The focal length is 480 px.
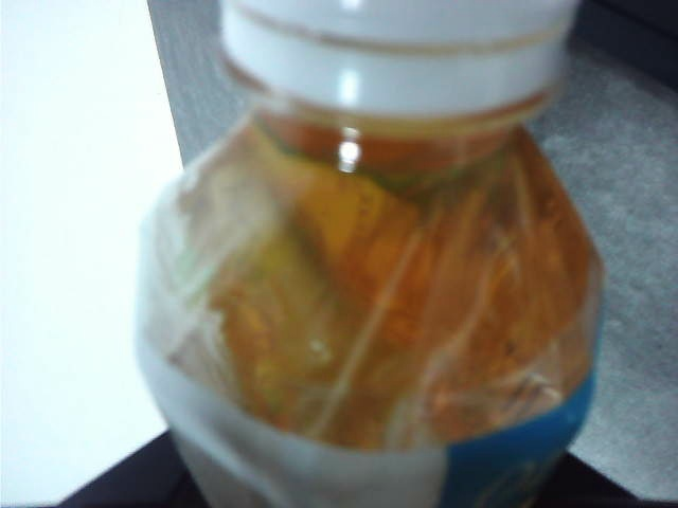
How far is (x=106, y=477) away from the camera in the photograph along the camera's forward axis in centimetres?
7.2

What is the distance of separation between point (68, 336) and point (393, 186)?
582mm

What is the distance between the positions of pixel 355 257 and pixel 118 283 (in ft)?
1.834

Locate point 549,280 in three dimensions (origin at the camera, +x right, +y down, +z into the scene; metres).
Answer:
(0.076, 0.010, 0.181)

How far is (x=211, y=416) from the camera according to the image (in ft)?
0.300

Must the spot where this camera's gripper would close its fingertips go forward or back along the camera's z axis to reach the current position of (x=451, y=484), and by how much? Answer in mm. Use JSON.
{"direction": "back", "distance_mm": 34}

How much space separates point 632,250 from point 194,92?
1.578 feet

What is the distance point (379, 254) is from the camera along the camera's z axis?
20.5 centimetres

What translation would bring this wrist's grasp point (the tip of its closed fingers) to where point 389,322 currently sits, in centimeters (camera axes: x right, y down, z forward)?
(1.6, -0.2, 7.4)

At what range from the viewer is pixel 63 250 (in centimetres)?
59.7

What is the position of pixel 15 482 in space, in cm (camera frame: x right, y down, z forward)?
(-45.6, 31.3, 65.8)

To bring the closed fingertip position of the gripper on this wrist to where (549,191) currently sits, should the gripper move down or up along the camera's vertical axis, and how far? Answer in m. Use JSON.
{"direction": "up", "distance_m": 0.054}

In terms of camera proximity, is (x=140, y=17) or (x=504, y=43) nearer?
(x=504, y=43)

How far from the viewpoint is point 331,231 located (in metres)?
0.216

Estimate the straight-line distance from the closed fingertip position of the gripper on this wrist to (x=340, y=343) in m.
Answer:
0.080

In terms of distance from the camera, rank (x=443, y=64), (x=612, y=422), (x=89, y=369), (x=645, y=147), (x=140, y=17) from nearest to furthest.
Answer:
1. (x=645, y=147)
2. (x=443, y=64)
3. (x=612, y=422)
4. (x=140, y=17)
5. (x=89, y=369)

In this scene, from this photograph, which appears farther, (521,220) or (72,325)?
(72,325)

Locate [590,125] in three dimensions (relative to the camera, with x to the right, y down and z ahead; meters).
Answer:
(0.094, -0.050, 0.186)

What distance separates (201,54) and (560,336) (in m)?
0.434

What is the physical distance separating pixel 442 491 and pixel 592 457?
0.219 metres

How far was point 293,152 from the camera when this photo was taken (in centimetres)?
24.0

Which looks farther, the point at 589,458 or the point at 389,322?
the point at 589,458

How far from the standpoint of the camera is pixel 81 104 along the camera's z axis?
1.758 feet

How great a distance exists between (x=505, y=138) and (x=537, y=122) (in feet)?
0.064

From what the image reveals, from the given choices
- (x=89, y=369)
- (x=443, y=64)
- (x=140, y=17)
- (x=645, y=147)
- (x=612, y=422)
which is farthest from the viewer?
(x=89, y=369)

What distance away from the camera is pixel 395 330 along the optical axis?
19.5 centimetres

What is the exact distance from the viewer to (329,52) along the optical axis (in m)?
0.227
